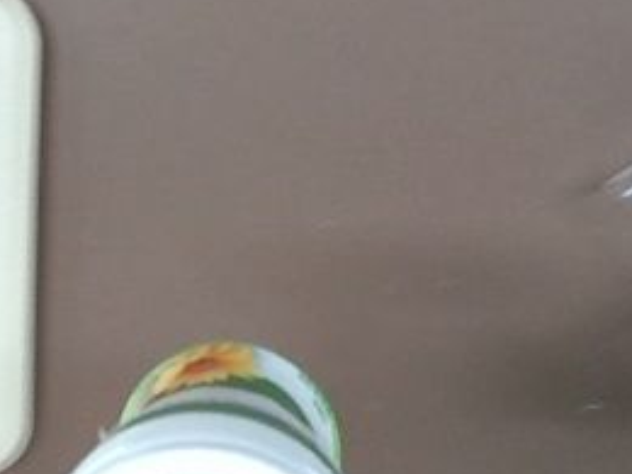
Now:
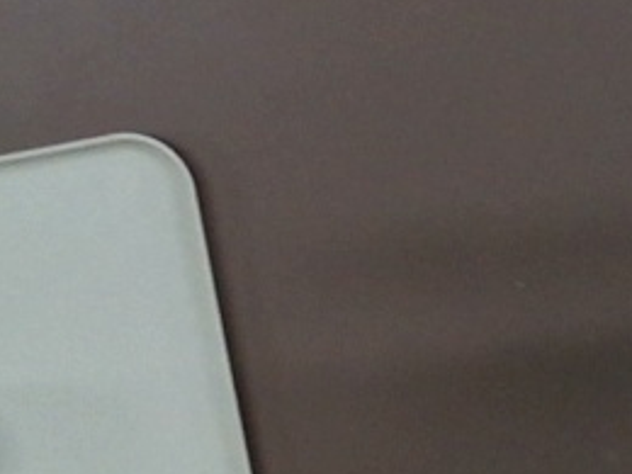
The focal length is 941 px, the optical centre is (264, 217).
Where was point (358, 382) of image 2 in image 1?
[154, 279]
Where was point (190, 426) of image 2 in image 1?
out of view
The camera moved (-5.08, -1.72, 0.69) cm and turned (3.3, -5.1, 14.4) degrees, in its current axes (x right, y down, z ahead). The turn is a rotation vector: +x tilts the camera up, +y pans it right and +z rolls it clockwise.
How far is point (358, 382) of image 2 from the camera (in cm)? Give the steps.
In image 1: (154, 279)
Lens distortion: small
Without the rotation = (154, 279) rotated by (-3.3, 5.1, -14.4) degrees = (263, 348)
Parallax in x = 263 - 358 = -95 px
Pixels from centre = 263 - 264 = -1 px
Depth = (focal length × move right - pixels from centre × move ahead) / parallax = (941 × (-5.08) - (-1) × 0.69) / (-95) = (-4780.28 - (-0.69)) / (-95) = -4779.59 / (-95) = 50.3 cm
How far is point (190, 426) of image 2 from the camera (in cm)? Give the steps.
In image 1: out of view, so can't triangulate
Depth by eye ≈ 49.9 cm
